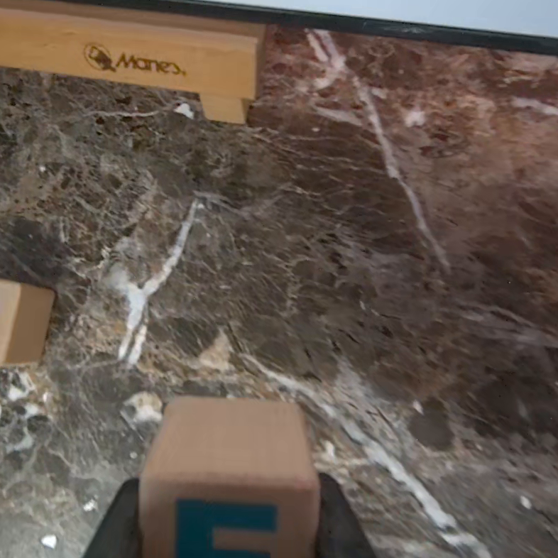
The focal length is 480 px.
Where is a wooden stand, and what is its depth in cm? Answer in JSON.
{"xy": [166, 51], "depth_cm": 16.1}
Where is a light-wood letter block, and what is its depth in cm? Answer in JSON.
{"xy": [228, 480], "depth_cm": 7.9}
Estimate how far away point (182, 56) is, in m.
0.161
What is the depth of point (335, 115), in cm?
21.0
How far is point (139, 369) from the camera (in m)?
0.197
